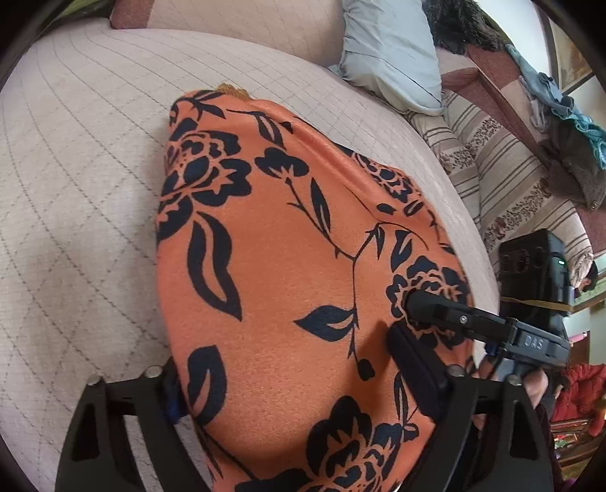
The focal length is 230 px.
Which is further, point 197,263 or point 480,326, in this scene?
point 480,326

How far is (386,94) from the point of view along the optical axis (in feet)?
1.25

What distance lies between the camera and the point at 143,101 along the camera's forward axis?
13.0cm

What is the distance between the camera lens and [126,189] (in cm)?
10.7

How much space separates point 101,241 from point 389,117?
22.66 inches

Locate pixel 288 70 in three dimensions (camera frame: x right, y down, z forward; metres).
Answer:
(-0.021, -0.304, 0.284)

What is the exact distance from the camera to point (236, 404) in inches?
2.37

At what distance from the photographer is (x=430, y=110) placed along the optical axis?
0.45 metres

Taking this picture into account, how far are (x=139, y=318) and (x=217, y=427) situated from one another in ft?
0.23

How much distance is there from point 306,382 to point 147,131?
18.7cm

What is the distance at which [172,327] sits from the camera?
65 mm

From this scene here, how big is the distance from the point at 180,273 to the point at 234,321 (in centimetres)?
2.4

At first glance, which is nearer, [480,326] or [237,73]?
[480,326]

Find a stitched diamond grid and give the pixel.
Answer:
(75, 189)

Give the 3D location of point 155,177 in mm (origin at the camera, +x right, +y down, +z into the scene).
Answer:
(-94, -53, 121)

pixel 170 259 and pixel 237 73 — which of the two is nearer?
pixel 170 259

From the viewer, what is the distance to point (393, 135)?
0.40 m

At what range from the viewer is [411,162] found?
0.39 meters
